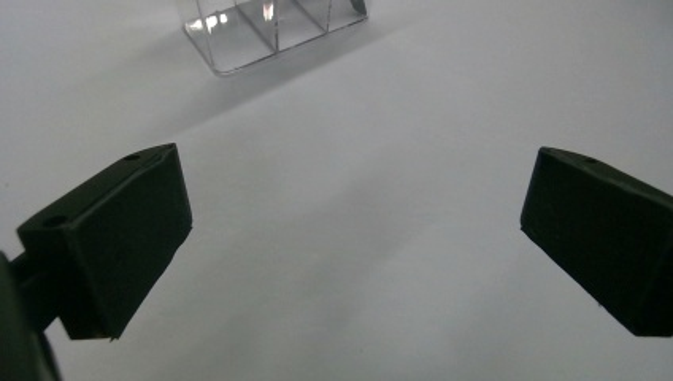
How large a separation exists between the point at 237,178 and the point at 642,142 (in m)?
0.271

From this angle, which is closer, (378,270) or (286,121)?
(378,270)

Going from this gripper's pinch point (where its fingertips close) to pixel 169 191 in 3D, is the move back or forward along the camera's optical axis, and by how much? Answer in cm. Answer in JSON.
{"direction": "back", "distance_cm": 2.8}

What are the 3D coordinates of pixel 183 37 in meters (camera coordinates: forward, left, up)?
(0.232, 0.104, 0.104)

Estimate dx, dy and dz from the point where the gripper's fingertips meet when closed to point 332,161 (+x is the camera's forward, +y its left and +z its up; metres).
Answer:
(0.093, 0.007, 0.013)

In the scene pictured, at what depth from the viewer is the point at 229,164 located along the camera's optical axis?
191 millimetres

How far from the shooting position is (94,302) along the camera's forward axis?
5.9 cm

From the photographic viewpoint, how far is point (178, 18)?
24.0 cm

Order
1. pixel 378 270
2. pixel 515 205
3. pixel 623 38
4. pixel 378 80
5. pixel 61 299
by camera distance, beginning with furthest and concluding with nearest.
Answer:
pixel 623 38
pixel 378 80
pixel 515 205
pixel 378 270
pixel 61 299

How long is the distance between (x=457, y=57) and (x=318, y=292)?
0.653 feet

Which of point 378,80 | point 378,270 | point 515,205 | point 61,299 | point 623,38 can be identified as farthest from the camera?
point 623,38

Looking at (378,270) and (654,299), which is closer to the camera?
(654,299)

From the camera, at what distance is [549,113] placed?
239 millimetres

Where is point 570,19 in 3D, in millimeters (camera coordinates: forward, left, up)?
(294, -201, 147)

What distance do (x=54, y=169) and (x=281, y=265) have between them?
13.0cm

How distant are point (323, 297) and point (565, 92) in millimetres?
231

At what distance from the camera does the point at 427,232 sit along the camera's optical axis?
0.186 metres

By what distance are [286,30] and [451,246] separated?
0.594 feet

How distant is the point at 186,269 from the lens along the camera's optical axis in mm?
162

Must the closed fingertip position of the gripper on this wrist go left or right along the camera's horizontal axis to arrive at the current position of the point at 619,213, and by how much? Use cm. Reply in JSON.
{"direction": "right", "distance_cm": 5.0}

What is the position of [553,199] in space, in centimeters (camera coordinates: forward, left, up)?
(8.2, -5.2, -0.2)

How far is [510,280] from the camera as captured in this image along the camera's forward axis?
179mm

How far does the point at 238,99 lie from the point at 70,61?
10.7 centimetres

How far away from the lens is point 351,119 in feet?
0.709

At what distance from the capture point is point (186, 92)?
0.693 ft

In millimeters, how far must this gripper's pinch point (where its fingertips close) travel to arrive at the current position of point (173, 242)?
53

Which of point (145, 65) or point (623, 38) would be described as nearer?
point (145, 65)
